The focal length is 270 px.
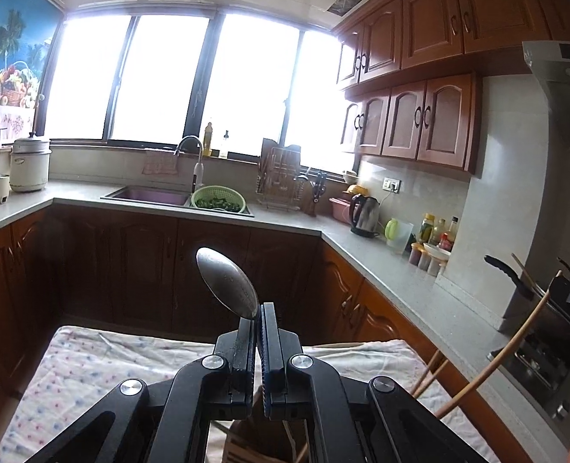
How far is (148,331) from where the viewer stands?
128.3 cm

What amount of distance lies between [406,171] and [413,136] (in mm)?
474

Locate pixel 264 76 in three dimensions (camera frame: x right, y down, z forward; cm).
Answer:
(-12.4, -117.5, 176.5)

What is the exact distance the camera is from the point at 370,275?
2.979ft

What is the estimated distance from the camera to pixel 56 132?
1.408 meters

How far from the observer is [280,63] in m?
1.762

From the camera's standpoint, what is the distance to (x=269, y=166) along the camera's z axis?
5.236ft

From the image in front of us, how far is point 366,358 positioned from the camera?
0.513 metres

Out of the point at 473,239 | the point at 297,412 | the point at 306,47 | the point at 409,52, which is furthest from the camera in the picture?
the point at 306,47

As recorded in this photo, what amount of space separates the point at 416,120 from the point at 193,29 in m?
1.699

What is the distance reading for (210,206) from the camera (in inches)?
55.89

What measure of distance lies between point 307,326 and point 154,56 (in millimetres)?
2124

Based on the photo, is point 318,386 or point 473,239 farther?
point 473,239

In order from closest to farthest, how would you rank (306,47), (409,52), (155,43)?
(409,52) → (155,43) → (306,47)

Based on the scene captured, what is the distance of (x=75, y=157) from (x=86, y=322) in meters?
1.145

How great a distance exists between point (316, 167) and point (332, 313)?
1.245m

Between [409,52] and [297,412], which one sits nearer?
[297,412]

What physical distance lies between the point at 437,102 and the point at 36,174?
2.049 m

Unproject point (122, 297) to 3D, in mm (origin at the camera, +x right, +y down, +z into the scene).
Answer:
(-867, 351, 1206)

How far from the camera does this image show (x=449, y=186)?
118.9 centimetres

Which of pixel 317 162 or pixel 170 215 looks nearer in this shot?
pixel 170 215

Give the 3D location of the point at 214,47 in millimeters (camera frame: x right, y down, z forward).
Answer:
(-480, -1380, 1589)

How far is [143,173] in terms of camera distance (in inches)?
60.82
